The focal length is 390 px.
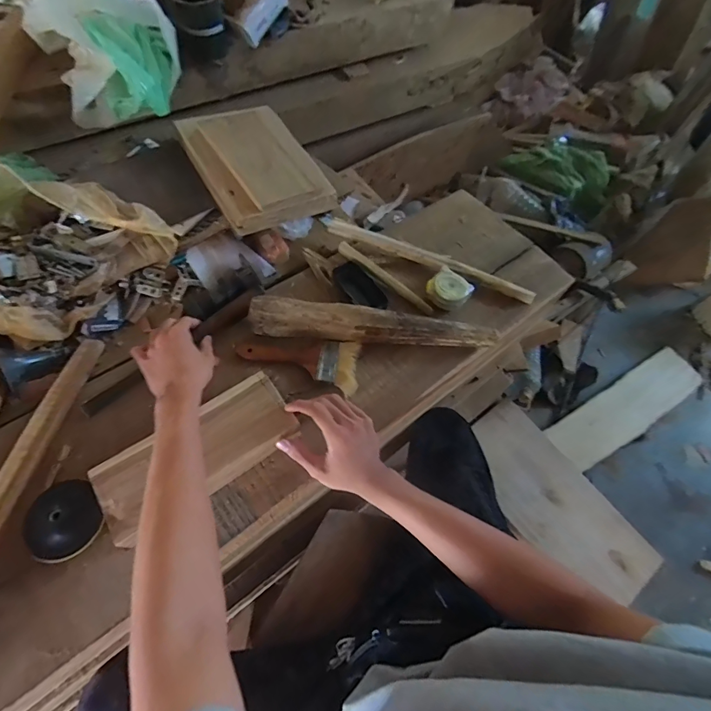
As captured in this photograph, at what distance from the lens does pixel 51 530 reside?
0.439 metres

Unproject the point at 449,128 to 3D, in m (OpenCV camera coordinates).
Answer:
(0.314, -0.767, 1.303)

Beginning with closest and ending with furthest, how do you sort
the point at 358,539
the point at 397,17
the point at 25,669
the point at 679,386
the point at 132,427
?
the point at 25,669, the point at 132,427, the point at 358,539, the point at 397,17, the point at 679,386

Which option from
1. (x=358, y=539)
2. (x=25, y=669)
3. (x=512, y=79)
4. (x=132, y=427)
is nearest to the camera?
(x=25, y=669)

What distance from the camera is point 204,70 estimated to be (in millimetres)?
842

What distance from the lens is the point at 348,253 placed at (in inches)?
26.97

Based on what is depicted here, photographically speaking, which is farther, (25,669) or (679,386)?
(679,386)

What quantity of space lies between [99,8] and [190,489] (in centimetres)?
79.5

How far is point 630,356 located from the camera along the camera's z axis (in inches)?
58.97

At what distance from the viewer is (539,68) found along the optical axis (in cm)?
185.1

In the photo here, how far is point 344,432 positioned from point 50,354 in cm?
44.1

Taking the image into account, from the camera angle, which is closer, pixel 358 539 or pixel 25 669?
pixel 25 669

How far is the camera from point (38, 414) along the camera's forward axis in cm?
51.1

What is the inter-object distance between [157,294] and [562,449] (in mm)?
1152

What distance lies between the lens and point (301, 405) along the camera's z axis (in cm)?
49.7

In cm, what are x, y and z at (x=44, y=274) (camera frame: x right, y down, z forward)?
(-45.2, -11.8, 54.5)

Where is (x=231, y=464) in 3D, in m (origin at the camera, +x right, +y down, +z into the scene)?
(-0.152, 0.131, 0.471)

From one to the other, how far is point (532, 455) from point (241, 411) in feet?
3.135

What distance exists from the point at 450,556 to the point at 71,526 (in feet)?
1.458

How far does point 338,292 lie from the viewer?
25.51 inches

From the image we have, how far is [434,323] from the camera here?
609mm

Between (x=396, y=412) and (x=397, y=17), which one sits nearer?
(x=396, y=412)

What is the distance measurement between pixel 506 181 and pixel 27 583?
1716 millimetres
